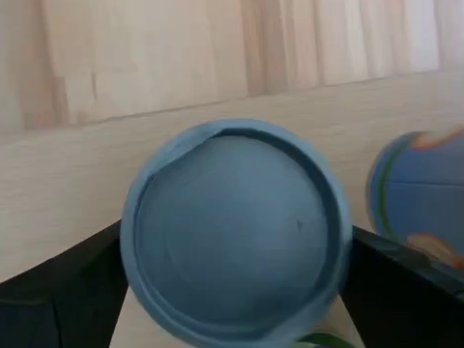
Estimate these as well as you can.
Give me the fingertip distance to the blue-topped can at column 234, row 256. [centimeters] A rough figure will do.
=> 2
